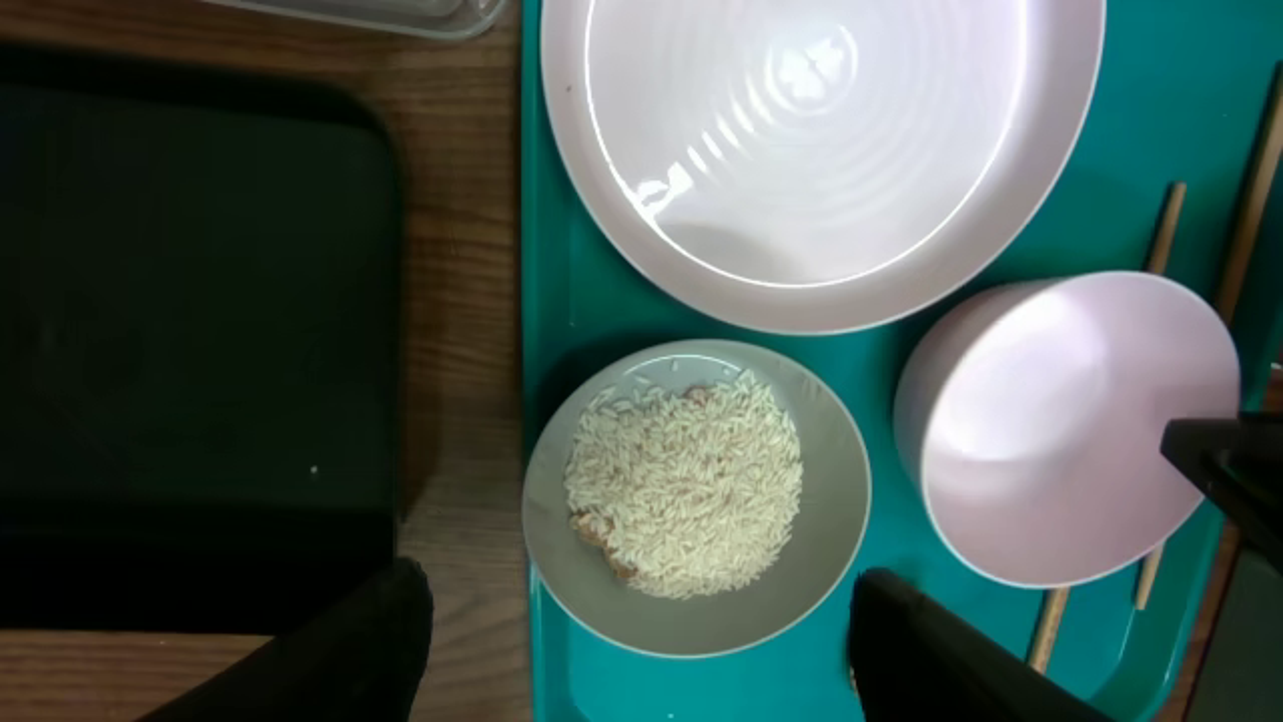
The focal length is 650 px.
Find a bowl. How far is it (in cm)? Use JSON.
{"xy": [724, 622], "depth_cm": 24.7}
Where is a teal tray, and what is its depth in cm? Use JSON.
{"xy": [1191, 49], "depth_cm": 24.1}
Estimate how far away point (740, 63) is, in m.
0.22
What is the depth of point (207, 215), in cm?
22.5
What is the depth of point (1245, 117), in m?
0.25
